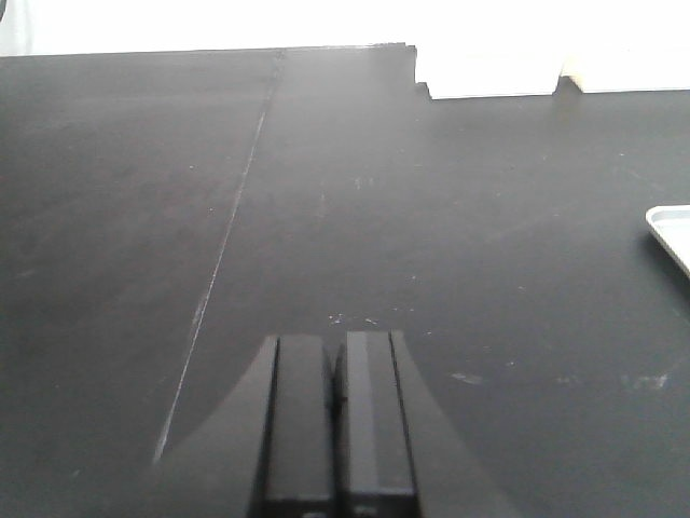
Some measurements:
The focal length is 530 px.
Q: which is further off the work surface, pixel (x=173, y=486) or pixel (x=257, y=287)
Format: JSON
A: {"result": "pixel (x=173, y=486)"}
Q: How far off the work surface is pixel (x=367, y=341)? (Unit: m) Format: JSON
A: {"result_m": 0.148}
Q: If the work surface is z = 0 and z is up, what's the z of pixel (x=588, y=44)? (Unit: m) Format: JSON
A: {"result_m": 0.057}
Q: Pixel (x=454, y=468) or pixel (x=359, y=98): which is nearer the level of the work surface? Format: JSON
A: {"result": "pixel (x=359, y=98)"}
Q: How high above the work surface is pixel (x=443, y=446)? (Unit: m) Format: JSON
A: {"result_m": 0.157}
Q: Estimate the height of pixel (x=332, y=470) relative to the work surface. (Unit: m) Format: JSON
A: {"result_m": 0.155}
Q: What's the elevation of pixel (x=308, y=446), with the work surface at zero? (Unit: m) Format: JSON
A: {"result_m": 0.154}
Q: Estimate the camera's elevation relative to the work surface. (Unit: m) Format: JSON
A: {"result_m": 0.229}
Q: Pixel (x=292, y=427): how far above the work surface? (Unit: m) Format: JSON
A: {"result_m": 0.154}
